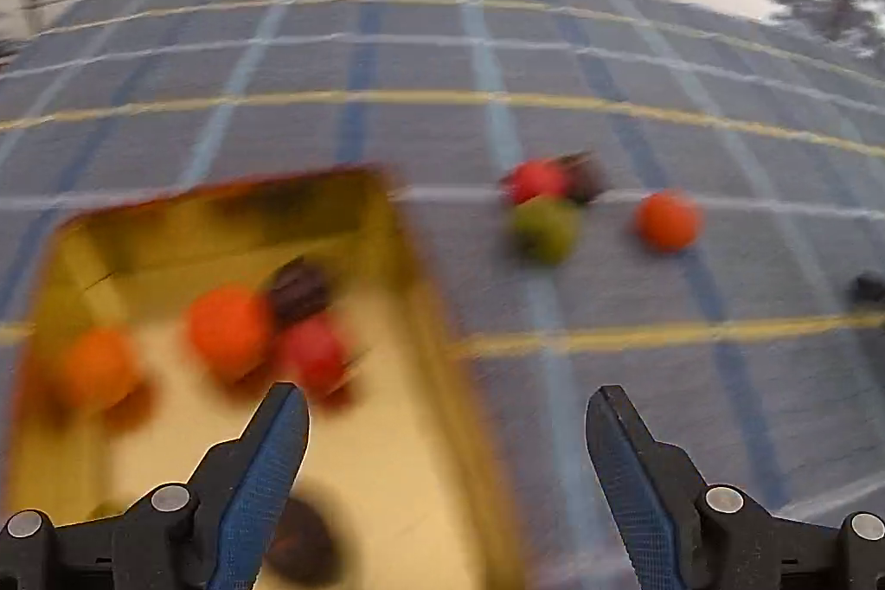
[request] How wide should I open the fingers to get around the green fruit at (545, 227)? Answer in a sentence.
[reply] Side to side, the width of the green fruit at (545, 227) is about 3.5 centimetres.
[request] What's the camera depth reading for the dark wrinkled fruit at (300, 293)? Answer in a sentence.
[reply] The dark wrinkled fruit at (300, 293) appears at a camera distance of 22.6 centimetres.
